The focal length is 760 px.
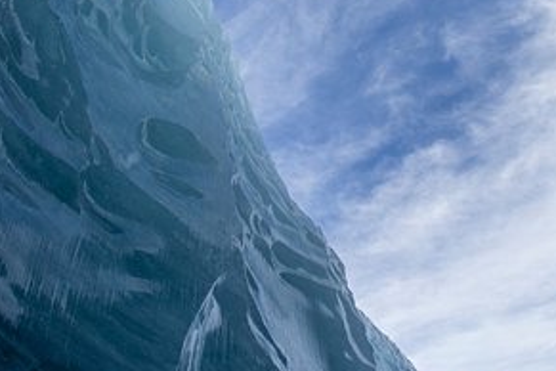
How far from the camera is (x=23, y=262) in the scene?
5794 millimetres

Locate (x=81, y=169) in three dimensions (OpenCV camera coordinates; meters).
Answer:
(-1.67, -0.15, 6.57)

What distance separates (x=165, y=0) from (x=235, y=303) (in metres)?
3.79

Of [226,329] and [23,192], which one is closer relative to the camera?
[23,192]

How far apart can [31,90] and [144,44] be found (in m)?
2.29

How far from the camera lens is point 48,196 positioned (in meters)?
6.15

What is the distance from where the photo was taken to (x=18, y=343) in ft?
18.5

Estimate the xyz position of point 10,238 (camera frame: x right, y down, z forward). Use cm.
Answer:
(-194, 37, 571)

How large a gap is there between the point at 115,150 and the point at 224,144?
1.80 metres

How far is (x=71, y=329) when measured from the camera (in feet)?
20.0

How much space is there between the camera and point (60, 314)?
6036mm

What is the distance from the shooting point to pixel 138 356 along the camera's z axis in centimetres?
651

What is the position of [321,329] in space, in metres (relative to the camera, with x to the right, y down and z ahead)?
(0.54, 1.73, 9.33)

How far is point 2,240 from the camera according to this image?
5.65m

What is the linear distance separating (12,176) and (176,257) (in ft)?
6.18

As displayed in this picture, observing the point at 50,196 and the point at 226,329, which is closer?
the point at 50,196

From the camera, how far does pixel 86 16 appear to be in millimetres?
7538

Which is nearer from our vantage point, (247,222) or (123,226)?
(123,226)

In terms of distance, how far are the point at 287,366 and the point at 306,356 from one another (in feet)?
2.22

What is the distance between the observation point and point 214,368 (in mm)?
7210

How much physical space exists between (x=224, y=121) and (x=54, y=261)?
3391mm
